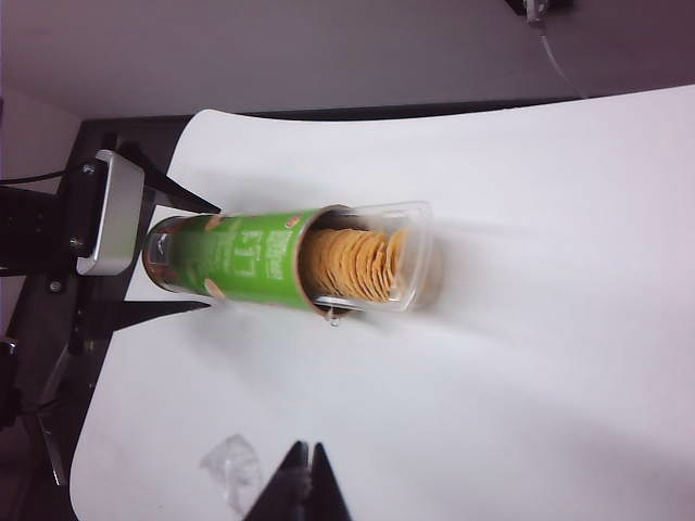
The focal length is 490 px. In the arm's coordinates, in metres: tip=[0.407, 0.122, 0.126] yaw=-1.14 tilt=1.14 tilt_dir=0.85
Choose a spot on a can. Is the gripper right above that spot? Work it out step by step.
Can: at (235, 261)
Where the gripper would land: (604, 476)
Error right in the image ≈ -0.186 m
Error up in the image ≈ 0.126 m
Image right, in the arm's axes = (cos(yaw), sin(yaw)) = (cos(-1.14), sin(-1.14)) = (0.418, -0.909)
Image up, in the arm's axes = (-sin(yaw), cos(yaw)) = (0.909, 0.418)
Move = error right * image right + error up * image up = -0.186 * (0.418, -0.909) + 0.126 * (0.909, 0.418) = (0.037, 0.222) m
New position = tip + move = (0.407, 0.122) + (0.037, 0.222) = (0.444, 0.344) m
Distance to move = sqrt(0.037^2 + 0.222^2) = 0.225 m
Lined up (within 0.02 m)? 0.225 >= 0.02, so no
